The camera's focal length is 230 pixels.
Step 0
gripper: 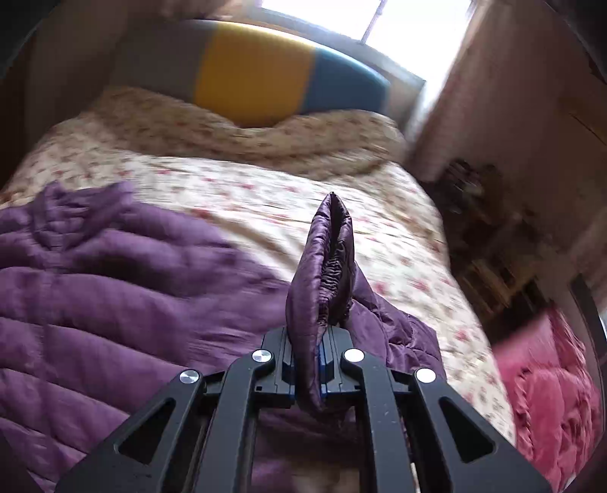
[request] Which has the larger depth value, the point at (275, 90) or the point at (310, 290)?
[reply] the point at (275, 90)
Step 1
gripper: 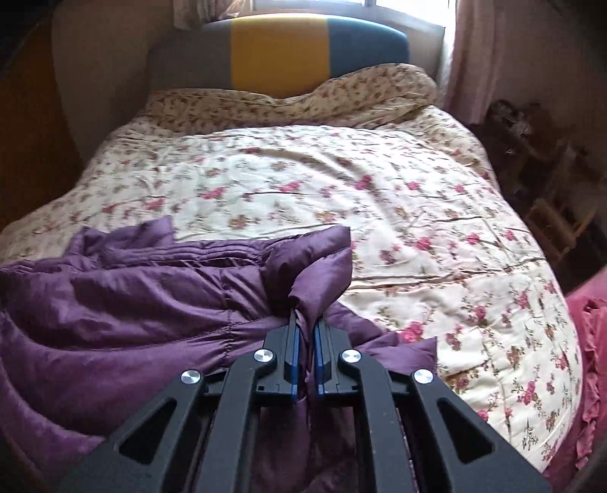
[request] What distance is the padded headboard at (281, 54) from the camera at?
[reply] approx. 64.6 cm
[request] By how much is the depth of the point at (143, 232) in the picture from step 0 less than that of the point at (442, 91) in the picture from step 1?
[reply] 61.2 cm
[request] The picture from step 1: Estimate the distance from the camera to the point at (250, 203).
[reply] approx. 28.9 cm
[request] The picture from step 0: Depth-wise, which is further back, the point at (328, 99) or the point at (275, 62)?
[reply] the point at (328, 99)
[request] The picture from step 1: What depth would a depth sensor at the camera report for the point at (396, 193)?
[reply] approx. 30.2 cm
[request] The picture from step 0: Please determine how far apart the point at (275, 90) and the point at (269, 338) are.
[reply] approx. 85.3 cm
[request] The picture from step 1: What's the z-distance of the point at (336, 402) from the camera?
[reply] approx. 6.4 cm
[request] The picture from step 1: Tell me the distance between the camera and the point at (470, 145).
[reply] approx. 54.8 cm
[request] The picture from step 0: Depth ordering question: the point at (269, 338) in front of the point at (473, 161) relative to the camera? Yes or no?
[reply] yes
